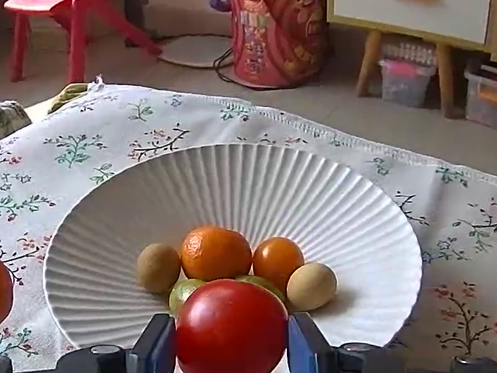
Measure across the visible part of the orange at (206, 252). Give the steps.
Real size ≈ 3.9 cm
Endpoints: (180, 256), (250, 248)
Size in the image = √((250 - 180)² + (256 - 248)²) = 70 px
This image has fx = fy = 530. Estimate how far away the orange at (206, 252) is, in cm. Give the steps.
Distance = focal length × real size / size in the image = 530 × 3.9 / 70 = 29.5 cm
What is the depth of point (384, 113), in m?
1.190
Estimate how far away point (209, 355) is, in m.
0.135
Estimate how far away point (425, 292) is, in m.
0.303
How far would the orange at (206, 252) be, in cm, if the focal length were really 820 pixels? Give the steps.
Distance = focal length × real size / size in the image = 820 × 3.9 / 70 = 45.7 cm
